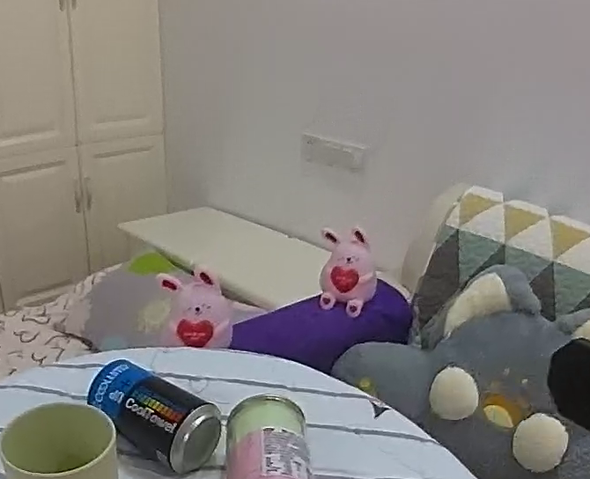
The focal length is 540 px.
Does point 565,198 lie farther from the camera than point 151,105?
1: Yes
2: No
2
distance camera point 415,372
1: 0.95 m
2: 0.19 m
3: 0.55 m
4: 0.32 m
1
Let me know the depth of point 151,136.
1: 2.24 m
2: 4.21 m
1
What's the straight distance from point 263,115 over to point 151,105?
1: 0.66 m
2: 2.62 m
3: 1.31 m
1
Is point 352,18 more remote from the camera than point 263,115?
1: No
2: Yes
1
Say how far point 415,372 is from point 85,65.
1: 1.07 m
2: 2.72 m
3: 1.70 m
3
